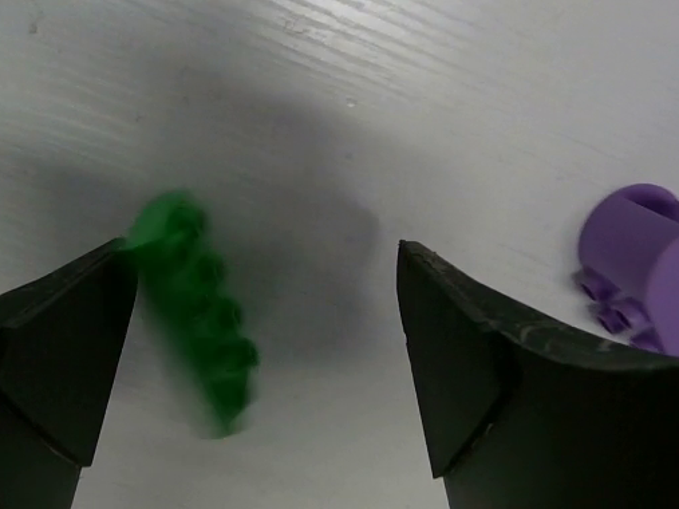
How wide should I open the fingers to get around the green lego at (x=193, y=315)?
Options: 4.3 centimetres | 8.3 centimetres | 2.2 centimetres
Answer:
2.2 centimetres
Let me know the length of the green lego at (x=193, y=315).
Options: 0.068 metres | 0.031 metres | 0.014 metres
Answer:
0.068 metres
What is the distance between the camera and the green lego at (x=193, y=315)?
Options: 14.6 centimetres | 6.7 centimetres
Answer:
14.6 centimetres
